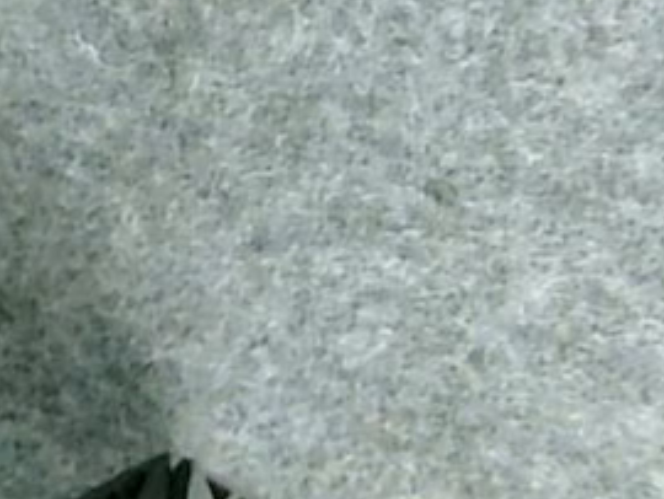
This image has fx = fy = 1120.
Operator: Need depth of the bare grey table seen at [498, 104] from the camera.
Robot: around 14.0 cm
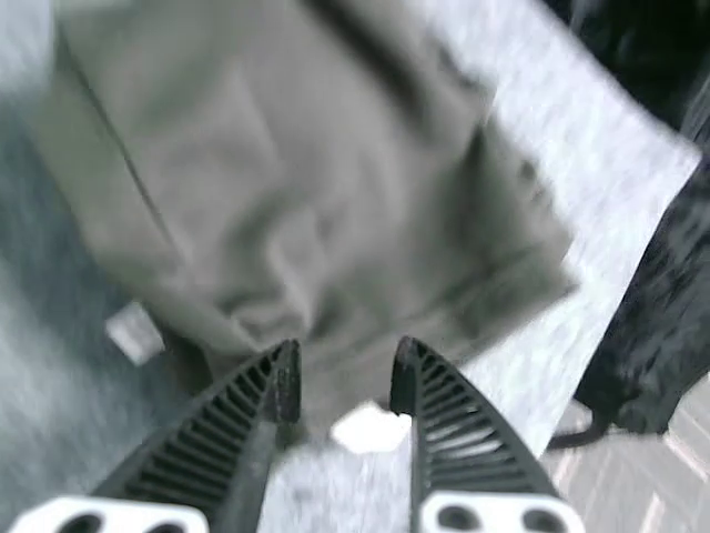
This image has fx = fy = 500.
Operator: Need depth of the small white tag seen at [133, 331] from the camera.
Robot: around 18.0 cm
